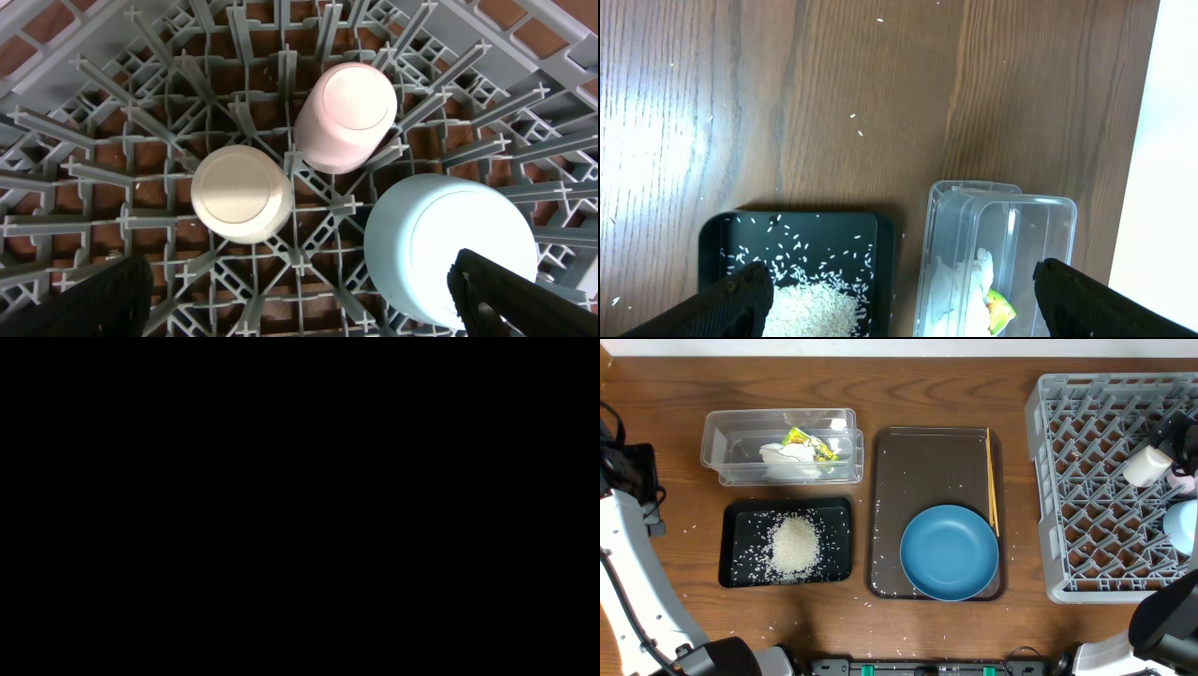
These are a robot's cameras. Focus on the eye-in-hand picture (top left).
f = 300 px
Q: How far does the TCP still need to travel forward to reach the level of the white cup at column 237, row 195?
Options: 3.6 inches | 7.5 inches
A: 3.6 inches
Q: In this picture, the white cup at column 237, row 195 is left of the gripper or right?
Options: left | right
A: left
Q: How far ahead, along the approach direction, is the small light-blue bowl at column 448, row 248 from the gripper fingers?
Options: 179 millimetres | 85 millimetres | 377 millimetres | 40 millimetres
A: 85 millimetres
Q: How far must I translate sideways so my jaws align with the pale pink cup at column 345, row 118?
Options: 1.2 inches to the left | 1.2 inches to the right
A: 1.2 inches to the right
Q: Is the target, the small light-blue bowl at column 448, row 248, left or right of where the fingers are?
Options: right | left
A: right
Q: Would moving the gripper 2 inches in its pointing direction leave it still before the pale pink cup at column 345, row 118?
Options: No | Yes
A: Yes
